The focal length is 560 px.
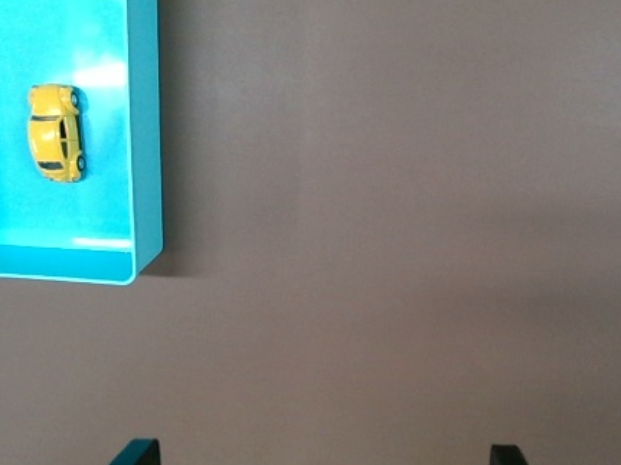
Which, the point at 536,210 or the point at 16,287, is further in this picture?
the point at 16,287

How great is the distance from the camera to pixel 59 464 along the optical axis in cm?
73.8

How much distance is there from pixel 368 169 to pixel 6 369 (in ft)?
1.686

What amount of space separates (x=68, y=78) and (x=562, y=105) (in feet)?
1.784

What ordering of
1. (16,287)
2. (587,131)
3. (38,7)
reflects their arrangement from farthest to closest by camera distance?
1. (16,287)
2. (38,7)
3. (587,131)

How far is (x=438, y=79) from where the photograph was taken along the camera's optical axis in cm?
60.5

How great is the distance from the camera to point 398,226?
637 millimetres

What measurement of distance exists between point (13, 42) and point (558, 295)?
2.211ft

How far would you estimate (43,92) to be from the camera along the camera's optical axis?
0.628 metres

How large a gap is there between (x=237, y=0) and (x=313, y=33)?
0.087 meters

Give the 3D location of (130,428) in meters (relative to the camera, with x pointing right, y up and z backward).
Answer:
(-0.228, -0.250, -0.718)

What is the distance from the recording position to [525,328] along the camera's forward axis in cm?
64.2

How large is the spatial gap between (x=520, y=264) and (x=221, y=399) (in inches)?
15.79

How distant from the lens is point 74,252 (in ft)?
2.201

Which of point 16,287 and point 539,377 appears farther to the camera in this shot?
point 16,287

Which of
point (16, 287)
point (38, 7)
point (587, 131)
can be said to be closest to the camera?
point (587, 131)

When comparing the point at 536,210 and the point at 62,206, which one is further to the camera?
the point at 62,206

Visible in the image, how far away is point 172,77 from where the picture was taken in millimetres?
636

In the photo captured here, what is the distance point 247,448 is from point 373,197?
1.173 feet

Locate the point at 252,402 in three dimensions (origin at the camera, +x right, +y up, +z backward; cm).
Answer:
(-7.1, -21.3, -69.4)

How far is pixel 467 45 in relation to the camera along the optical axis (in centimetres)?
59.6

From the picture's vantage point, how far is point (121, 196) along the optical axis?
66.6 centimetres

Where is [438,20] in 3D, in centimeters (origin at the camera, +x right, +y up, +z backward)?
(13.7, 22.4, -59.5)
